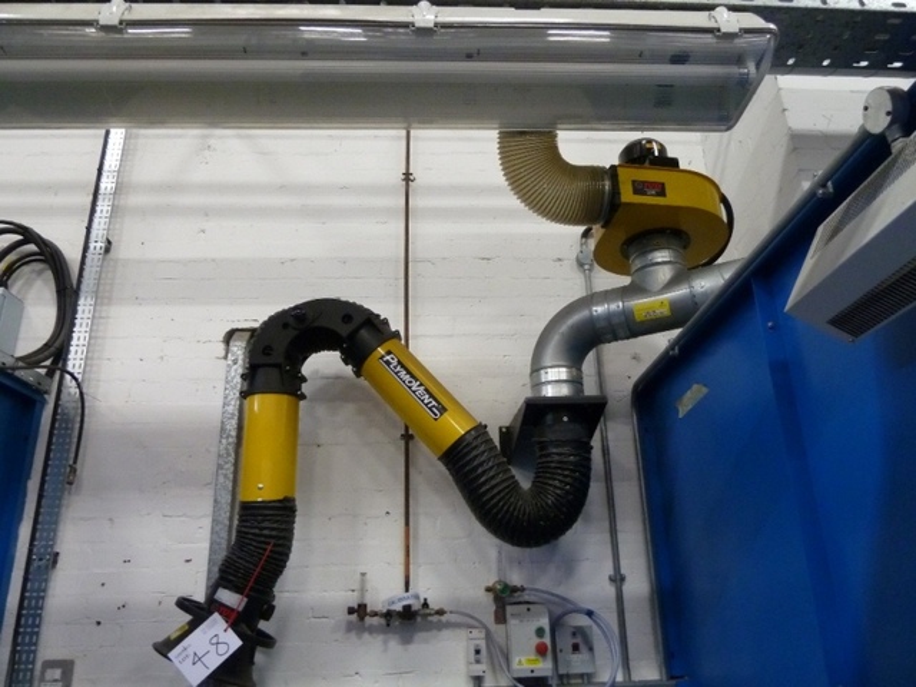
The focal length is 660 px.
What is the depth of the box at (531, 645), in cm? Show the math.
Edge pixels: (526, 602), (530, 678)
Actual size ≈ 22.9 cm
Size in the image = √((530 − 526)² + (678 − 602)²) = 76 px
Depth = focal length × actual size / size in the image = 660 × 22.9 / 76 = 198.9 cm
